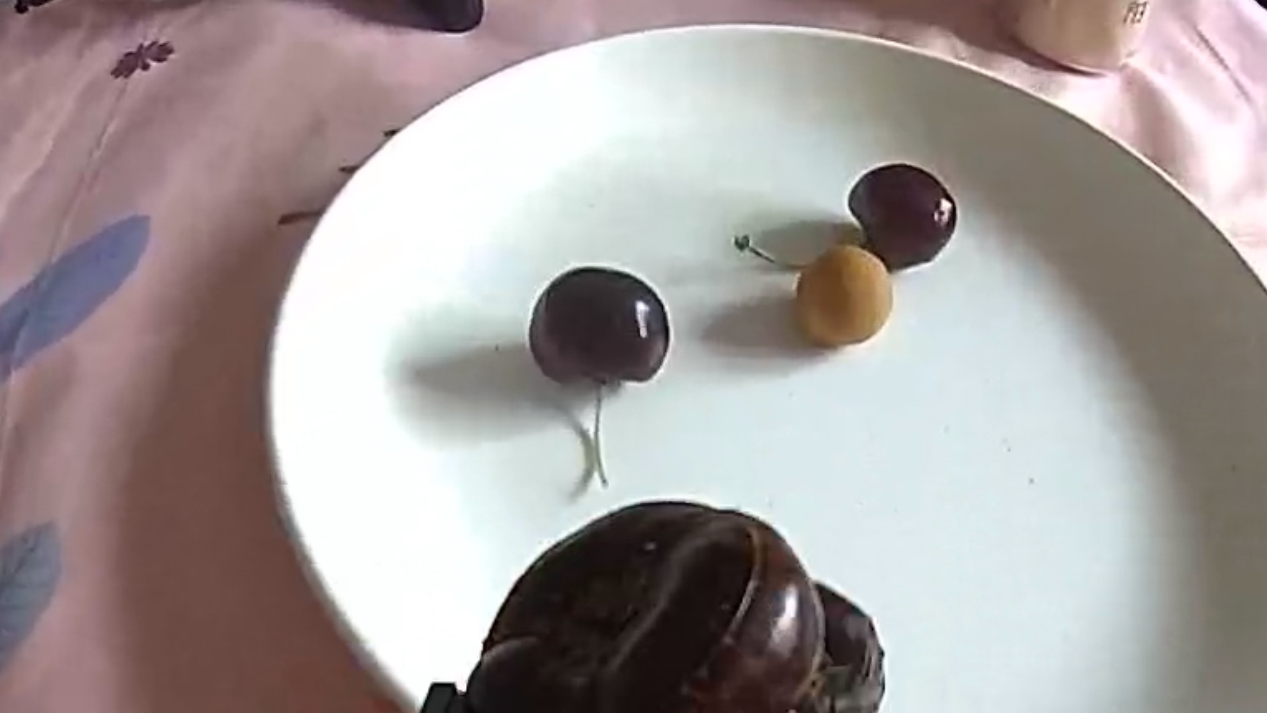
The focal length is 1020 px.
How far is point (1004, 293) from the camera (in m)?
0.271
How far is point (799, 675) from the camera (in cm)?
10.8
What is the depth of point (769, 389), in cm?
24.6
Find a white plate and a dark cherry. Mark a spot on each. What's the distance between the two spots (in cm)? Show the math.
White plate: at (1069, 485), depth ≈ 23.2 cm
Dark cherry: at (903, 209), depth ≈ 25.7 cm
Offset in the image plane ≈ 8.0 cm
Depth offset = 25.7 - 23.2 = 2.5 cm
Total distance = √(offset in the image plane² + depth offset²) = √(8.0² + 2.5²) = 8.4 cm
